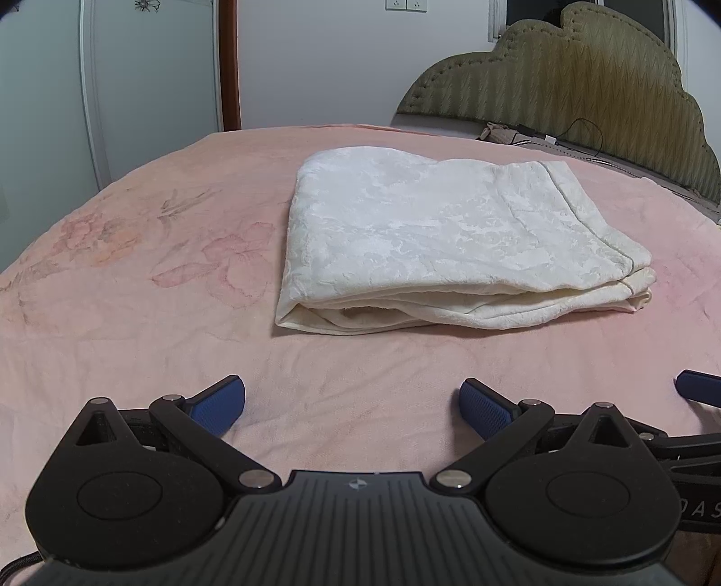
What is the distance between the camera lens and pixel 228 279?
19.9 cm

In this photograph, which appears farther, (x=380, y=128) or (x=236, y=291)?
(x=380, y=128)

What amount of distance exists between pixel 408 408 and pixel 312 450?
0.145ft

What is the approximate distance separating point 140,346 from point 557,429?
18.6 centimetres

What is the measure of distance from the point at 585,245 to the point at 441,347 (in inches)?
5.96

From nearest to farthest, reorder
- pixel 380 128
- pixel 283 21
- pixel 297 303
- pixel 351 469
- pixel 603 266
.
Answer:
pixel 351 469
pixel 297 303
pixel 603 266
pixel 380 128
pixel 283 21

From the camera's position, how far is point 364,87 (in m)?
1.188

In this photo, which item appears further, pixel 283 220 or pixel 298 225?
pixel 283 220

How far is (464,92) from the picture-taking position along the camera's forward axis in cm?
111.7

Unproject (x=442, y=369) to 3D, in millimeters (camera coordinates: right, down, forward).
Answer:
(39, 31, 154)

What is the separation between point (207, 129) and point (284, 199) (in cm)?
118.8

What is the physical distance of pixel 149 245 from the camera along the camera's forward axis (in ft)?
0.745

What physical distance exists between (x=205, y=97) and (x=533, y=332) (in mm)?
1428

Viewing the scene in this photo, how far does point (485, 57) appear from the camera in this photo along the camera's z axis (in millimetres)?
1012

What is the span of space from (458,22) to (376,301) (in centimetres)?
145.0

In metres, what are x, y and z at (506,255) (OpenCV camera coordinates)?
(0.090, -0.029, 0.189)

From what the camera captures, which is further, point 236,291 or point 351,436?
point 236,291

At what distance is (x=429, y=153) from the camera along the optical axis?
48.8 cm

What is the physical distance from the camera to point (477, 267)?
0.155 metres

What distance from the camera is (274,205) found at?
0.286m

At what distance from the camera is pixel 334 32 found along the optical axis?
104.1 cm

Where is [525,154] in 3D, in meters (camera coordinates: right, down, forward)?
(0.338, -0.302, 0.575)

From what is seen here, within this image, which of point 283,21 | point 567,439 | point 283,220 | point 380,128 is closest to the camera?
point 567,439
